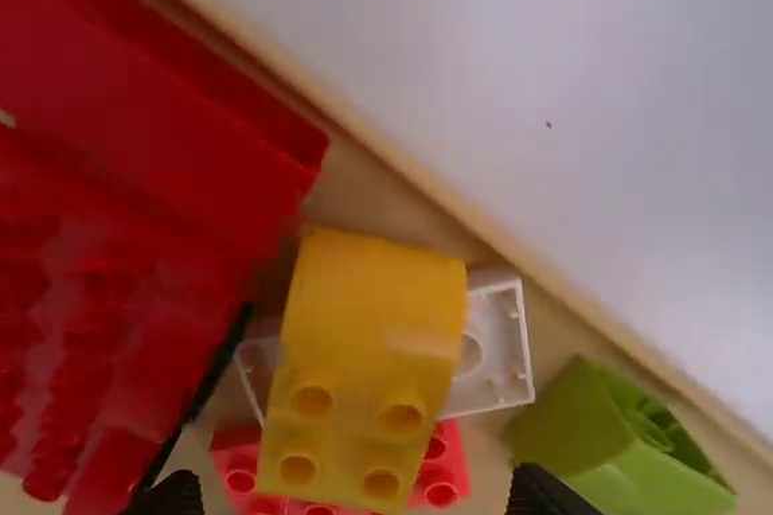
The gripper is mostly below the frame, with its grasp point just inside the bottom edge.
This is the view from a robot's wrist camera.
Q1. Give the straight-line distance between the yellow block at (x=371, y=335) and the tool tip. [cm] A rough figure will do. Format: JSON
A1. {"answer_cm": 3}

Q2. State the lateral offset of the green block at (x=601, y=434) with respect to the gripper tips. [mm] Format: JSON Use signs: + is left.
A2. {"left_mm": -51}

